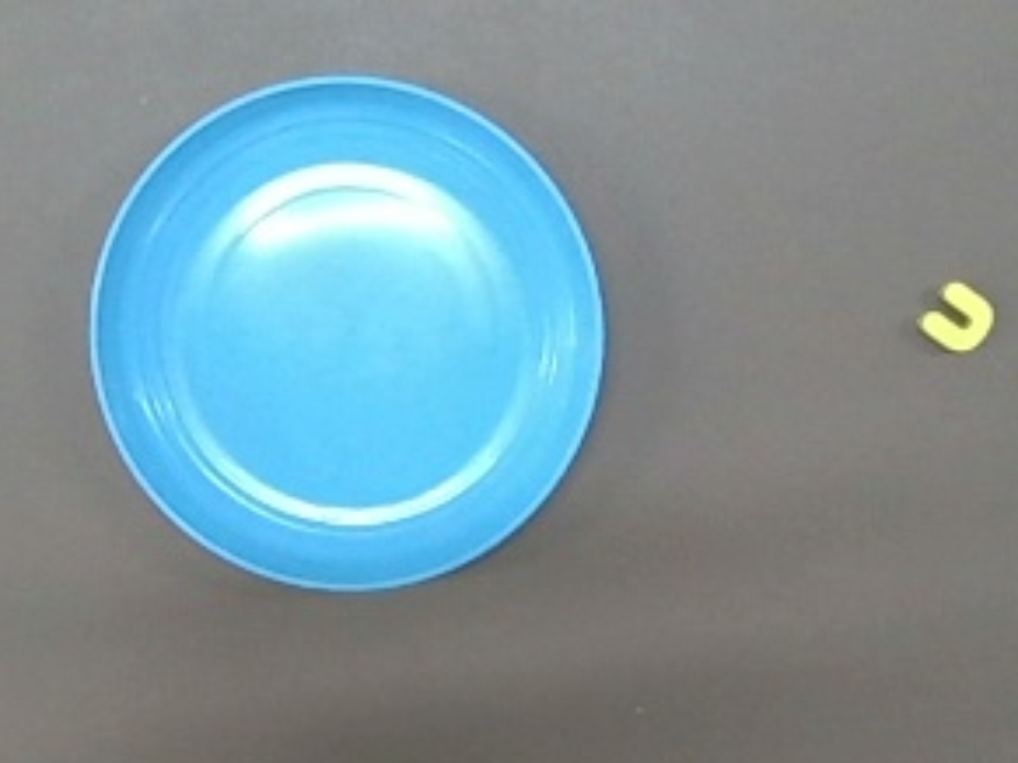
### The blue plate width?
19.7 centimeters.

### Estimate the camera's range to the blue plate.
53.5 centimeters.

